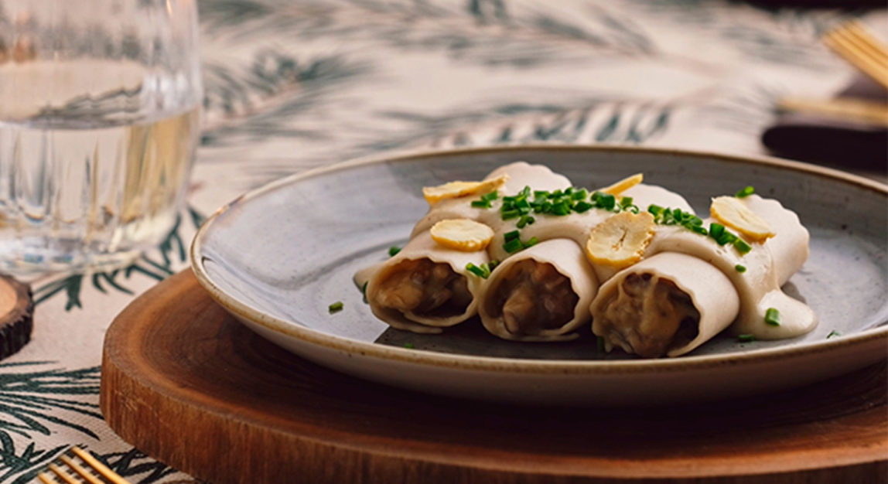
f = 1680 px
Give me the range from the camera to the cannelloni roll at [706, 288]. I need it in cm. 49.0 cm.
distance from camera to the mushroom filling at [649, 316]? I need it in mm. 487 mm.
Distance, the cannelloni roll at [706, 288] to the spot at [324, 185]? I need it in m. 0.167 m.
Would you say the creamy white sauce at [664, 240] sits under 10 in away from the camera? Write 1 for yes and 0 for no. 0
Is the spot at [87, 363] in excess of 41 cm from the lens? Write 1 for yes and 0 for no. 1
